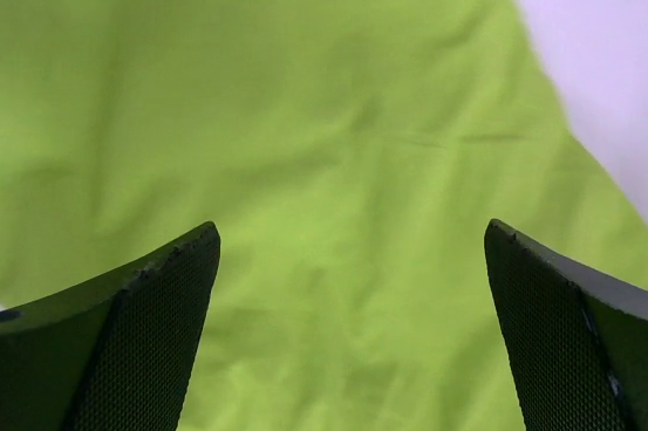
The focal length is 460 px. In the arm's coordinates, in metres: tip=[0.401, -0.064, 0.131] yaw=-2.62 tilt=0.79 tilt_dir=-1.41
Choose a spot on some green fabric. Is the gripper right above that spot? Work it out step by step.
Green fabric: pixel (300, 70)
Going straight down, the gripper lands at: (280, 177)
Error right in the image: about 0.014 m
Error up in the image: about 0.060 m
Image right, in the arm's axes = (cos(yaw), sin(yaw)) = (cos(-2.62), sin(-2.62)) = (-0.867, -0.498)
Image up, in the arm's axes = (-sin(yaw), cos(yaw)) = (0.498, -0.867)
Move = error right * image right + error up * image up = 0.014 * (-0.867, -0.498) + 0.060 * (0.498, -0.867) = (0.018, -0.059) m
Goal = tip + move = (0.401, -0.064) + (0.018, -0.059) = (0.419, -0.123) m
Length of the move = sqrt(0.018^2 + (-0.059)^2) = 0.062 m
Lined up (within 0.02 m)? 0.062 >= 0.02, so no
